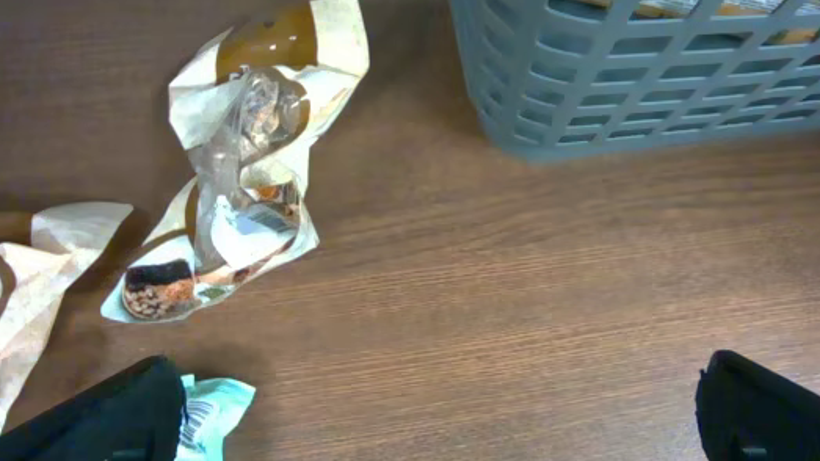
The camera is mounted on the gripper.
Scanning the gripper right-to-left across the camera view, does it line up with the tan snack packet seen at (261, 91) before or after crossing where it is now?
after
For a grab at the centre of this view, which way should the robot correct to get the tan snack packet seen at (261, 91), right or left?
left
